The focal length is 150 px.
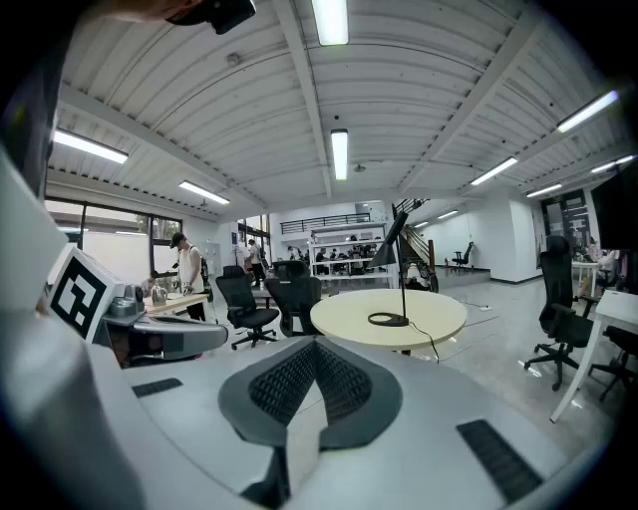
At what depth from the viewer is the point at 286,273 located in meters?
1.18

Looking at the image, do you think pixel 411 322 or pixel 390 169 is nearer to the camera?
pixel 411 322

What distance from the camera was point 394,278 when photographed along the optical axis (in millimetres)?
3531

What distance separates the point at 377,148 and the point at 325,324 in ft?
9.45

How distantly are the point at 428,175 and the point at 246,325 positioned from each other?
4.77 meters

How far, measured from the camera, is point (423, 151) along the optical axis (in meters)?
2.08

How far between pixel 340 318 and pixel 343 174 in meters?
2.46

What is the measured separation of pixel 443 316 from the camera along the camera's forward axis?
2.124 feet

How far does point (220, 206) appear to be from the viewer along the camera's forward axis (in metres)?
4.02

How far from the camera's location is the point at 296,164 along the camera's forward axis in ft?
8.48

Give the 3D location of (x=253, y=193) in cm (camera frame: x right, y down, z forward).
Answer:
(-159.2, -176.5, 357.4)

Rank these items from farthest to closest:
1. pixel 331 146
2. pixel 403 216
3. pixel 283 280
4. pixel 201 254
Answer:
1. pixel 201 254
2. pixel 331 146
3. pixel 283 280
4. pixel 403 216

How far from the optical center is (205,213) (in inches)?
163.92

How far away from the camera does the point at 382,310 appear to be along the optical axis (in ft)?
2.96

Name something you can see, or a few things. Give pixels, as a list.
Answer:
- lamp (401, 271)

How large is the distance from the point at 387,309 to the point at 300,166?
9.520 feet

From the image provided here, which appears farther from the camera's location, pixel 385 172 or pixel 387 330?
pixel 385 172

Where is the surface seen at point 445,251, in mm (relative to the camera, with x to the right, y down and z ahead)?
(5179, -404, 4930)
